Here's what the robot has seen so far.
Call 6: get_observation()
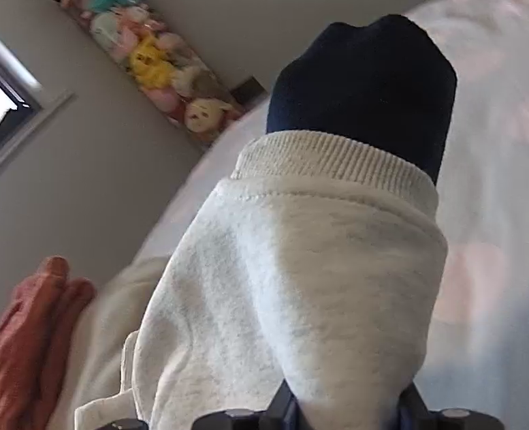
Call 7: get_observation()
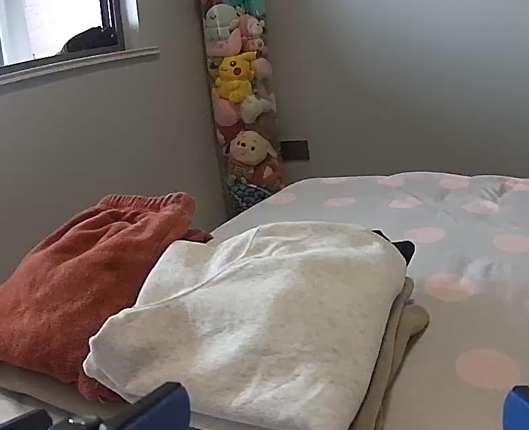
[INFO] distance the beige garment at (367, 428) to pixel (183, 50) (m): 1.94
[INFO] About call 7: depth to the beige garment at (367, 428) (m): 0.40
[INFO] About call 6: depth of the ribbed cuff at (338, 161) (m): 0.14
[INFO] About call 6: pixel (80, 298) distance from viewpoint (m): 0.70
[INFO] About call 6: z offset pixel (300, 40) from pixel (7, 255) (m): 0.37
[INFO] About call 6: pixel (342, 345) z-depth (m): 0.12
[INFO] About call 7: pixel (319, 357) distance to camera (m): 0.40
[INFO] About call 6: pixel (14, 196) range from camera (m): 1.66
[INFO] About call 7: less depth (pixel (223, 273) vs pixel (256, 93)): pixel (223, 273)
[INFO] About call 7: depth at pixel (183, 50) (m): 2.07
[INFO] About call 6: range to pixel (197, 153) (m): 2.29
